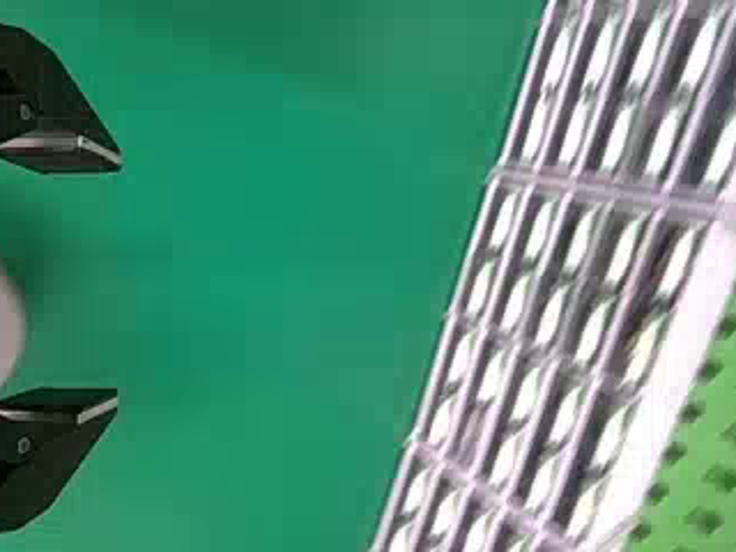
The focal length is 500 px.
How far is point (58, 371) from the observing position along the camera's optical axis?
31.1 cm

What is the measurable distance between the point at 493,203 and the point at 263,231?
283 millimetres

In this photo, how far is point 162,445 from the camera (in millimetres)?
380

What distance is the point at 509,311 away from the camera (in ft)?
1.76

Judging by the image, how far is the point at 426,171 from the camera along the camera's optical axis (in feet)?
1.64

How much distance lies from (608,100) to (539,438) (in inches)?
13.18

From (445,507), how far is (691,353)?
0.999 ft

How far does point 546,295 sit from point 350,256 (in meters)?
0.20

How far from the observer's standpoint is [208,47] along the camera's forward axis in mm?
321

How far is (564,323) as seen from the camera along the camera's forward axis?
0.49 m

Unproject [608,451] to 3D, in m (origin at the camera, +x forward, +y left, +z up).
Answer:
(0.462, -0.216, -0.160)

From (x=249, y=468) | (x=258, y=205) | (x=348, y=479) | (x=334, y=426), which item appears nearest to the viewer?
(x=258, y=205)

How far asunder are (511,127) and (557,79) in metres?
0.06

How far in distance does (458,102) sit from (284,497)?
1.428ft

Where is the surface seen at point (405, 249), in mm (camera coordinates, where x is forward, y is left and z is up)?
(513, -38, 27)

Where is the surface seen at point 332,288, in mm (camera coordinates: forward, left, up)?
(459, 34, -12)

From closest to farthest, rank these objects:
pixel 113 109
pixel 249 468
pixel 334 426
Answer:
pixel 113 109, pixel 249 468, pixel 334 426

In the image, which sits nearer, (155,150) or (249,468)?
(155,150)

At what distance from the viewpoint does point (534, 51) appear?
1.786 feet

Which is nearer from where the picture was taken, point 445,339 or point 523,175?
point 523,175

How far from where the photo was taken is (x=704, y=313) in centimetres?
49.7

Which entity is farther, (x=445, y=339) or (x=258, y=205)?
(x=445, y=339)

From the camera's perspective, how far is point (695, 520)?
0.55 metres
